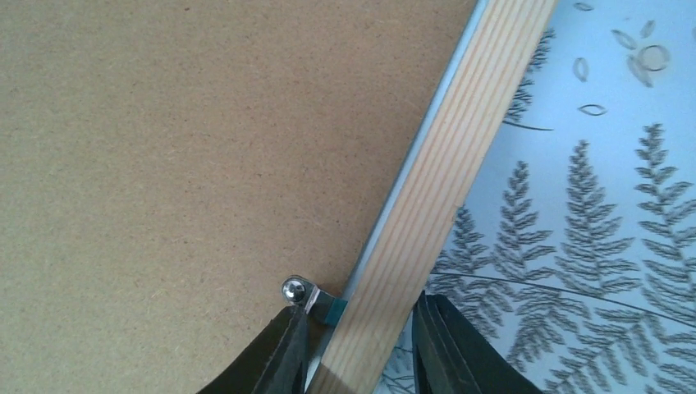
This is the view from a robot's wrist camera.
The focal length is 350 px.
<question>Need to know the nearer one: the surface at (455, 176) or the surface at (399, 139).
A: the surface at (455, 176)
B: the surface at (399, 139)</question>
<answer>A</answer>
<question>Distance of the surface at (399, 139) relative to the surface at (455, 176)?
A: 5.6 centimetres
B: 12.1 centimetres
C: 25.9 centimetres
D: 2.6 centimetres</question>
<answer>D</answer>
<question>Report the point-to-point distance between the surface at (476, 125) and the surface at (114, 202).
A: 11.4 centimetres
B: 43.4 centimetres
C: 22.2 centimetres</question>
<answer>A</answer>
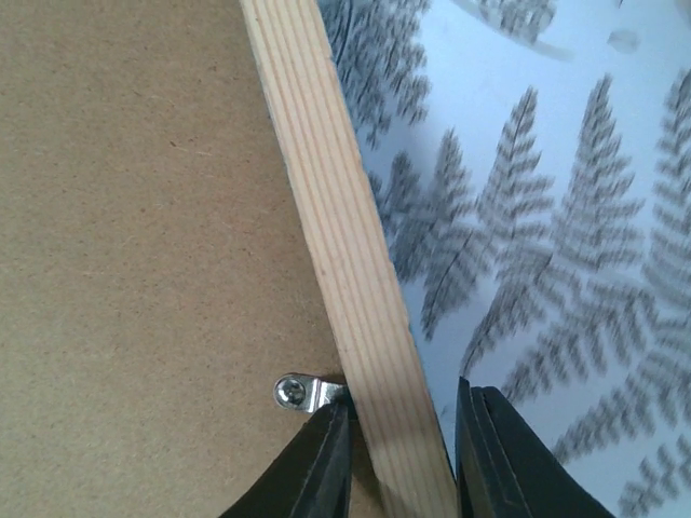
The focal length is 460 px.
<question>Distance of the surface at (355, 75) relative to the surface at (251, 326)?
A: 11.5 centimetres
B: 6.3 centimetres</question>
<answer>B</answer>
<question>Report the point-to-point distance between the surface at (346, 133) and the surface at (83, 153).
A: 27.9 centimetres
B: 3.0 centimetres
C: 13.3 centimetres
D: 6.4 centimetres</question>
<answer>D</answer>
